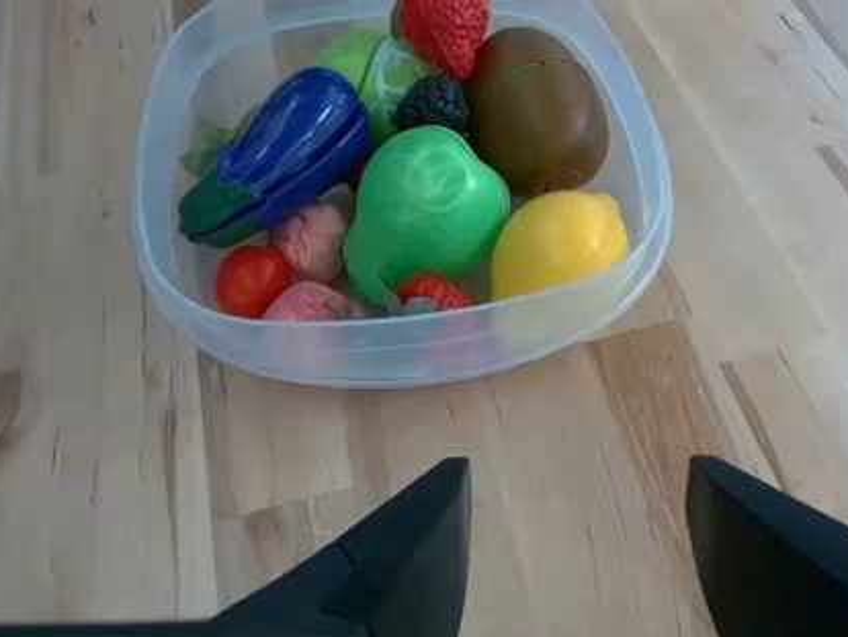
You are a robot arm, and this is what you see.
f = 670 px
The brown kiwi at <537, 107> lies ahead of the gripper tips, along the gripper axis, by 15 cm.
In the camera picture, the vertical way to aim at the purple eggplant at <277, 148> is up.
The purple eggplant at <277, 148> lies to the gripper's left.
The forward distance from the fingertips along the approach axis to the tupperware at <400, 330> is 9 cm.
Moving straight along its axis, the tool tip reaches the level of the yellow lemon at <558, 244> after 11 cm.
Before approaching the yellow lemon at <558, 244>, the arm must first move 0 cm left and 2 cm up.
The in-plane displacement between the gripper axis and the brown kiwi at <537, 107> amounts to 1 cm left and 6 cm up.
